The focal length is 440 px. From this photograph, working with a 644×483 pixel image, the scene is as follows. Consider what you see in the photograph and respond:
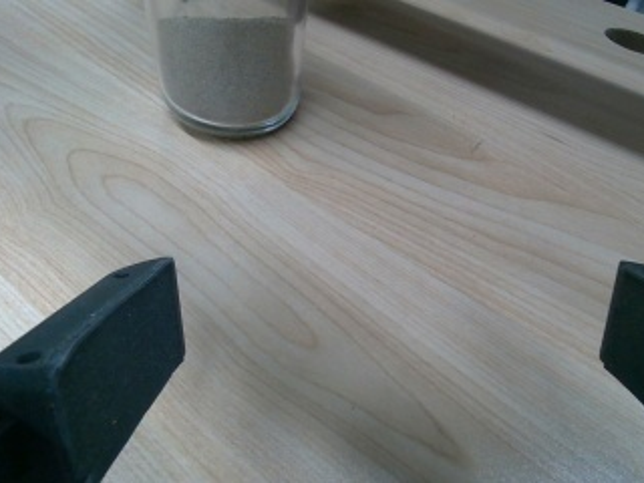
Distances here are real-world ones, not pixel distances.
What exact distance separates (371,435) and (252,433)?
2.0 centimetres

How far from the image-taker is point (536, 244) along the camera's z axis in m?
0.108

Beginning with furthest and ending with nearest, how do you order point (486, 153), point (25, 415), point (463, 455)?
point (486, 153)
point (463, 455)
point (25, 415)

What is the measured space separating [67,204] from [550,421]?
0.110 metres

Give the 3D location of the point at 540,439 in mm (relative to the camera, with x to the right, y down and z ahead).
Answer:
(39, 36, 76)

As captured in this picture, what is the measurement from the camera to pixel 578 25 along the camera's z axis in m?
0.217

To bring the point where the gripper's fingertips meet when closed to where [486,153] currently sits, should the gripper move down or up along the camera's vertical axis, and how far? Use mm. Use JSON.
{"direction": "up", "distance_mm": 33}

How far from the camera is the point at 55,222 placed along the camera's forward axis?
98mm

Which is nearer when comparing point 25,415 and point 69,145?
point 25,415

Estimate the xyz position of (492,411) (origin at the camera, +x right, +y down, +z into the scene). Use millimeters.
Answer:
(31, 31, 79)

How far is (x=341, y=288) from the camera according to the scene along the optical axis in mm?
94

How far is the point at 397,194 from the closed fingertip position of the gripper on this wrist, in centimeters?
2.0

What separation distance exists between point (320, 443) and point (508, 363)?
0.041 metres

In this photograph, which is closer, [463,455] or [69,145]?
[463,455]

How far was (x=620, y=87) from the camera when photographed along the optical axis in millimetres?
174

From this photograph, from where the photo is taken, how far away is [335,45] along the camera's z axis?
0.552 ft

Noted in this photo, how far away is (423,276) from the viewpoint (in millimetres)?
98

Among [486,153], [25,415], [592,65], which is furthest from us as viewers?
[592,65]

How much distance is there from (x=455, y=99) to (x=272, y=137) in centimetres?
6.9

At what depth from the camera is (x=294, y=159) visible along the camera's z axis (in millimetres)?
120

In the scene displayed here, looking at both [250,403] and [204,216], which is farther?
[204,216]

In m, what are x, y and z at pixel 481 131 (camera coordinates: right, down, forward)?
(0.052, -0.036, 0.139)

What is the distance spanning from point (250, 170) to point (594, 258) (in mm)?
91

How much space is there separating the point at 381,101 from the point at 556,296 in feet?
0.273

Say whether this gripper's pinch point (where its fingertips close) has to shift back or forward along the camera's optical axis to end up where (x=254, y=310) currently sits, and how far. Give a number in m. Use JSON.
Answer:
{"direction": "back", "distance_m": 0.023}

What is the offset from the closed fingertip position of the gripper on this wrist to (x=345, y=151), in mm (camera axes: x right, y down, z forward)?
(-10, -32, 13)

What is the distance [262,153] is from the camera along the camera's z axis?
120 mm
